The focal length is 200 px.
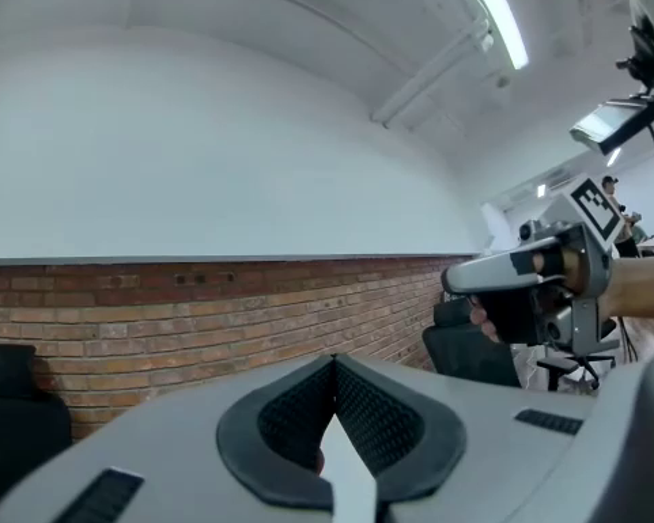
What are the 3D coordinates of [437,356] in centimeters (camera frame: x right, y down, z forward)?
(62.0, 54.3, 101.0)

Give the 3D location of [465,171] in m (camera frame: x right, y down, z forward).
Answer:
(2.132, -1.388, 2.624)

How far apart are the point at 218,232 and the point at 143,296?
0.357 meters

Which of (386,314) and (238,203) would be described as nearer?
(238,203)

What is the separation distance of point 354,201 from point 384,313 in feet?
2.285

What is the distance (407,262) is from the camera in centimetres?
150.9

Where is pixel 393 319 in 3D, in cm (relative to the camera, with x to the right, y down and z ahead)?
(42.3, 37.5, 123.9)

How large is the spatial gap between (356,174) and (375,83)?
1.248 meters

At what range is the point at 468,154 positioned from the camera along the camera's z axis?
253.6 centimetres

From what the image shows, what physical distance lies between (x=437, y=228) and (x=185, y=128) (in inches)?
76.69

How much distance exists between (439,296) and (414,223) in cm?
73.0

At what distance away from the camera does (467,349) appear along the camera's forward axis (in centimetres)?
95.8

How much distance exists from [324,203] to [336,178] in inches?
8.74

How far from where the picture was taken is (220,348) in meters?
0.680

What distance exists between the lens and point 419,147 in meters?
2.226

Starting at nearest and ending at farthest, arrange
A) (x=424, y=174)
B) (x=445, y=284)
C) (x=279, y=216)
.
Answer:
(x=445, y=284)
(x=279, y=216)
(x=424, y=174)

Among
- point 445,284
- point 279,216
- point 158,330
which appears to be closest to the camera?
point 445,284

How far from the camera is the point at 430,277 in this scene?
1667mm

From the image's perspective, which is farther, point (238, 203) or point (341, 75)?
point (341, 75)

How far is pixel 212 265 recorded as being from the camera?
0.749 m

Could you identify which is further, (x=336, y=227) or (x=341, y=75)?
(x=341, y=75)

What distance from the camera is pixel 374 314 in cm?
115.9

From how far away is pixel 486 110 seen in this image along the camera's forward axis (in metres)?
2.000
